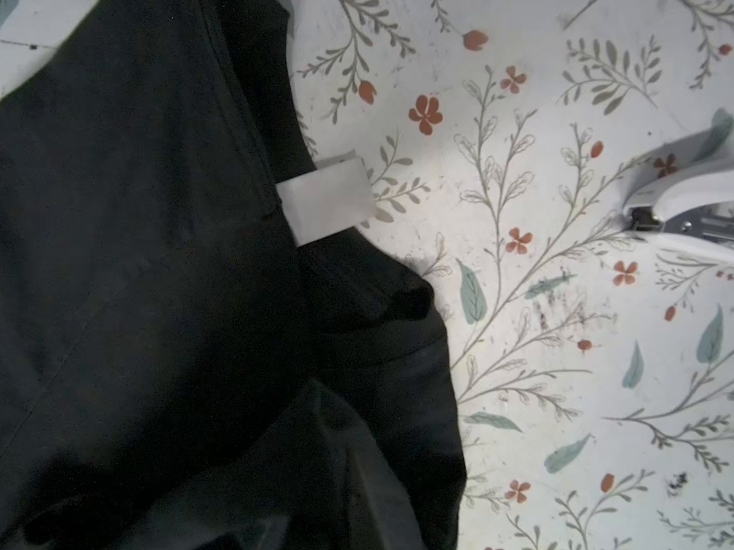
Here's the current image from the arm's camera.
If the gripper pushed the white stapler sideways away from itself, which way would the white stapler slide, right or left, from the camera's view?
(A) left
(B) right
B
In an unaltered print of this photo, which half, right or left, should you tell a friend to check for the white stapler?
(A) right
(B) left
A
After exchanging the two side halves of this picture, would the left half contain the part of the cloth at pixel [63, 261]?
(A) yes
(B) no
B
Which way should the wrist camera pan, right or left, to bring the cloth at pixel [63, 261] to the middle of the image?
(A) left
(B) right
A
